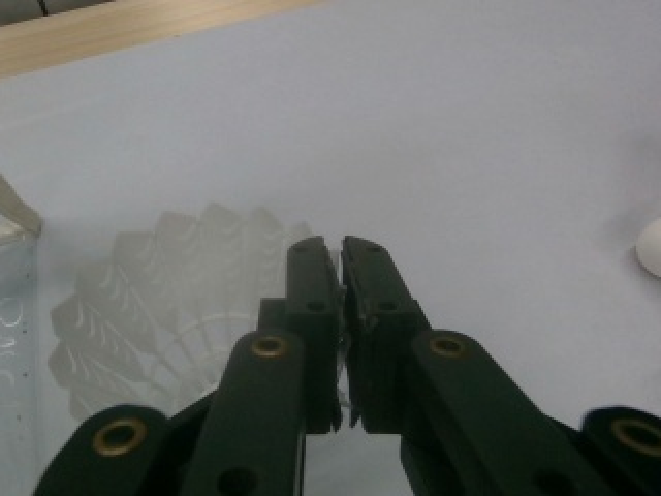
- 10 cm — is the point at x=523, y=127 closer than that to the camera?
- no
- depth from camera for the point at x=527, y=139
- about 23.6 cm
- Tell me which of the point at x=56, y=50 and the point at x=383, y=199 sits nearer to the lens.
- the point at x=383, y=199
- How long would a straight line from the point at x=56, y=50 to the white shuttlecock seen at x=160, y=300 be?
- about 23.4 cm
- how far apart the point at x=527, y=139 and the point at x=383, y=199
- about 8.6 cm
